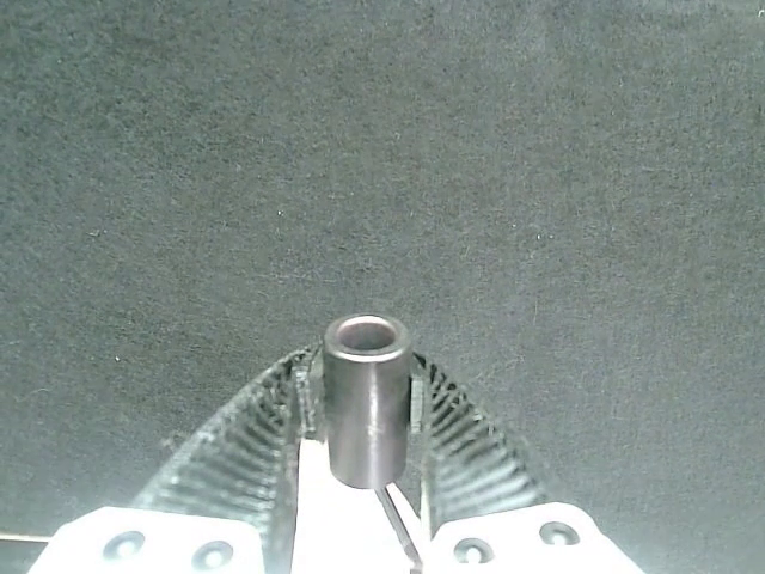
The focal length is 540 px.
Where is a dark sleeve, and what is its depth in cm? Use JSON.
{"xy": [367, 395], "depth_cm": 11.7}
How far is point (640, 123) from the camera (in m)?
0.225
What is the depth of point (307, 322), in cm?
23.3
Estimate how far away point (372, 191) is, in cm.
22.4
